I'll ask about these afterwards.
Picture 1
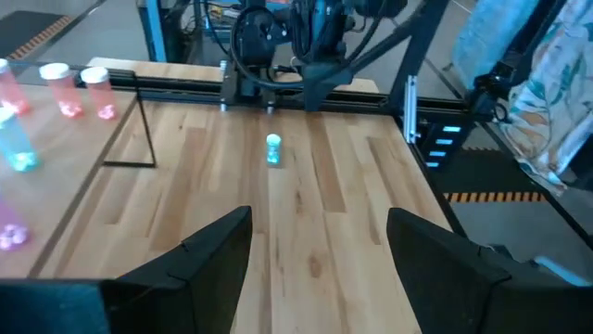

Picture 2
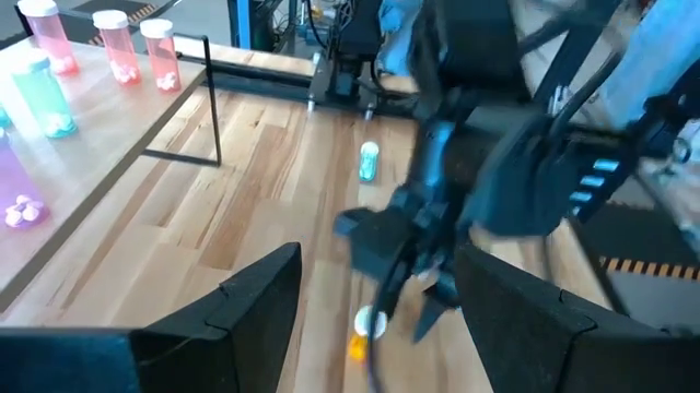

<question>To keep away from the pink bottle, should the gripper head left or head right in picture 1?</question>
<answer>Right.</answer>
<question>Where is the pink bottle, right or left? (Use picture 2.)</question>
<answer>Left.</answer>
